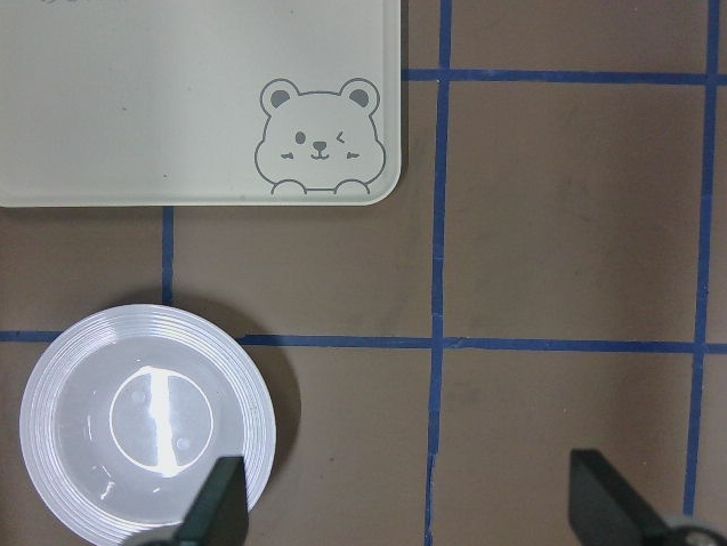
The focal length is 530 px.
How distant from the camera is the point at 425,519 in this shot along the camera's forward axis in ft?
1.603

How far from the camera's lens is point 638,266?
1.551 feet

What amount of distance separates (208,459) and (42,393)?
0.502ft

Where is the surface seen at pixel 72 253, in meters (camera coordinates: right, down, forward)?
(-0.263, -0.018, 0.481)

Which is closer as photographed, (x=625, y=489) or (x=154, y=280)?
(x=625, y=489)

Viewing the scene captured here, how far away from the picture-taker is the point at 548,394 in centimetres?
48.0

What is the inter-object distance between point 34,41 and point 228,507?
1.640 feet

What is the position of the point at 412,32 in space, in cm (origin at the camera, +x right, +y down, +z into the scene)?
(4.3, -21.1, 46.5)

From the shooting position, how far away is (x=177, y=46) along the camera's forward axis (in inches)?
18.36

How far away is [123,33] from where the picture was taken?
1.530ft

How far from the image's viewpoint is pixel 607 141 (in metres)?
0.467

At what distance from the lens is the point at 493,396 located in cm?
48.1

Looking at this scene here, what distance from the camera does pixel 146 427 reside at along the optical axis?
48.1 centimetres

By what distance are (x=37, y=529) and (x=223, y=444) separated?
0.663 ft

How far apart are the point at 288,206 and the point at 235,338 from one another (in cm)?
12.9

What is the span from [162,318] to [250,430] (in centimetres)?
12.2

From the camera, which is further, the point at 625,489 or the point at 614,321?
the point at 614,321

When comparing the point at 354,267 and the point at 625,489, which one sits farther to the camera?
the point at 354,267

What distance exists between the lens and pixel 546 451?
0.483 m

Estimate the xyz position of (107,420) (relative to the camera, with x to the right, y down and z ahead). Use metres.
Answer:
(-0.231, 0.133, 0.479)

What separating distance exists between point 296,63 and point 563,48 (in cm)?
23.4
